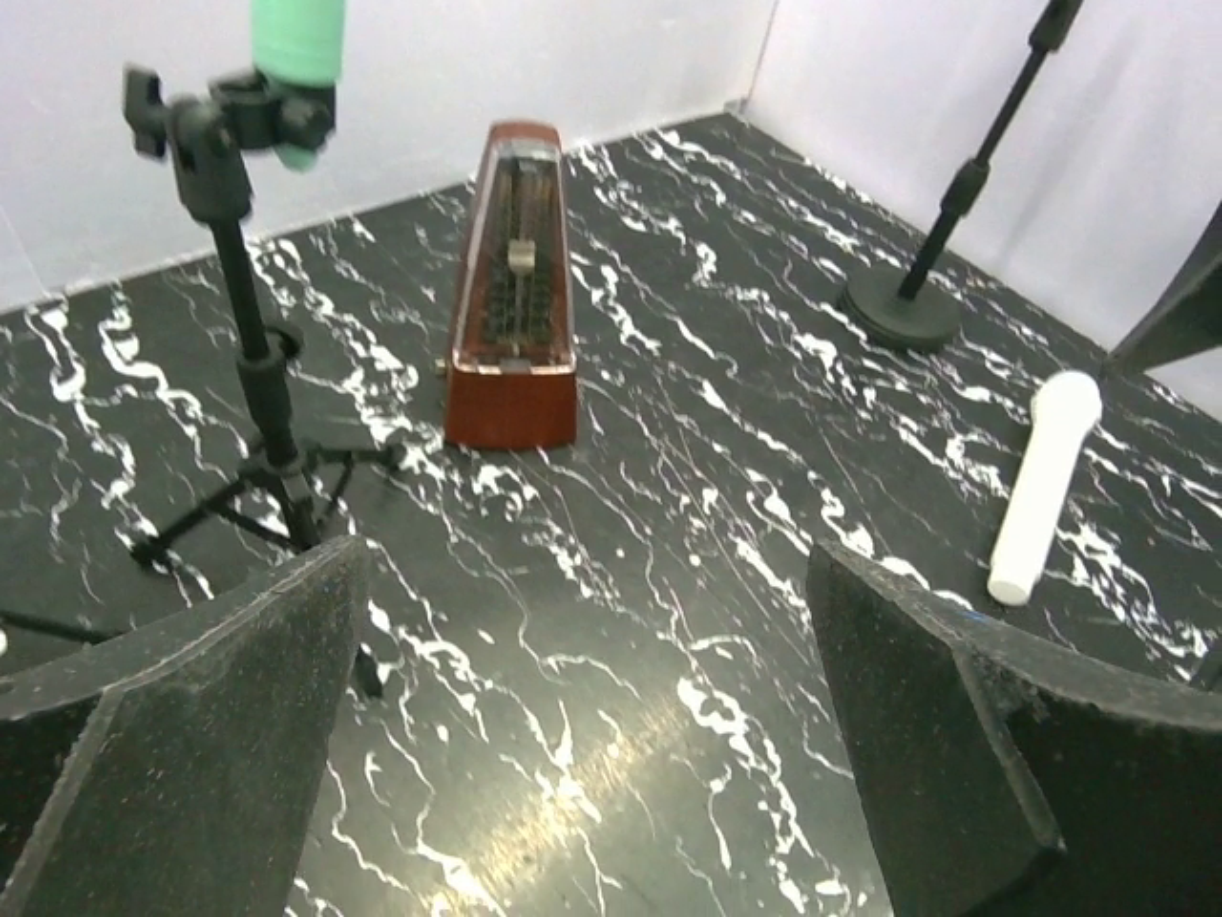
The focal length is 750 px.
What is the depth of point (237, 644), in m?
0.095
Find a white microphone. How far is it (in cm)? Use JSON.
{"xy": [1066, 405], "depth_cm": 58.1}
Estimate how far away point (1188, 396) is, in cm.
67.5
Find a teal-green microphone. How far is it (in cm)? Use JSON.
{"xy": [298, 33], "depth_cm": 26.1}
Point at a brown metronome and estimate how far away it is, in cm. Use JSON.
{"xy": [510, 362], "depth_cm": 48.1}
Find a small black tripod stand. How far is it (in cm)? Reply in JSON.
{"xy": [249, 113], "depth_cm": 25.5}
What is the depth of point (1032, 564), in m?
0.491
